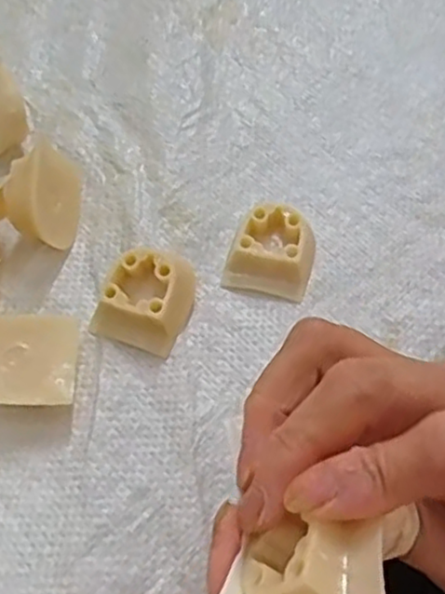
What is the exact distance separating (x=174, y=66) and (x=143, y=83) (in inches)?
0.76

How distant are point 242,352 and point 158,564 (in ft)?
0.306

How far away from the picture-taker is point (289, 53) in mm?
391

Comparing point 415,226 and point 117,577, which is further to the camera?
point 415,226

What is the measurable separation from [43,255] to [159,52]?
132 mm

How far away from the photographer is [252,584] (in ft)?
0.580

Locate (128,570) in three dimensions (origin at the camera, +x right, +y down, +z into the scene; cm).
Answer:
(-3.5, 10.2, 26.3)

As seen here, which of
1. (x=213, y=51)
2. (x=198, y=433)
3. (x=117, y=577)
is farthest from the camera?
(x=213, y=51)

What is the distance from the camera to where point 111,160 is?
353 mm

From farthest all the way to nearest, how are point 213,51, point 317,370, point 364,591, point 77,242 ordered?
point 213,51
point 77,242
point 317,370
point 364,591

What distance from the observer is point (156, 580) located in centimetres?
26.3

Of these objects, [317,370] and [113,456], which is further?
[113,456]

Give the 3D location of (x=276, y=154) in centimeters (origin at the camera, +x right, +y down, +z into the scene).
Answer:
(2.8, -7.4, 36.0)

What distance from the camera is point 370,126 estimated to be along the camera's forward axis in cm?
36.8

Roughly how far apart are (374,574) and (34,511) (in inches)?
6.28

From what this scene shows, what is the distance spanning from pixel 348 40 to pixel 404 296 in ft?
0.540

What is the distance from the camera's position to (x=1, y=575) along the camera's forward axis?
265mm

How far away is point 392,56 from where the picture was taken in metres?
0.391

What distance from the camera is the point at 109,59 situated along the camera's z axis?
0.385 meters

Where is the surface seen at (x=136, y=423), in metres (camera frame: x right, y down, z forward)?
(-0.035, 0.052, 0.293)

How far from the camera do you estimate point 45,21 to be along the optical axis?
1.319 ft

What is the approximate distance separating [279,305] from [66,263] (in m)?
0.101
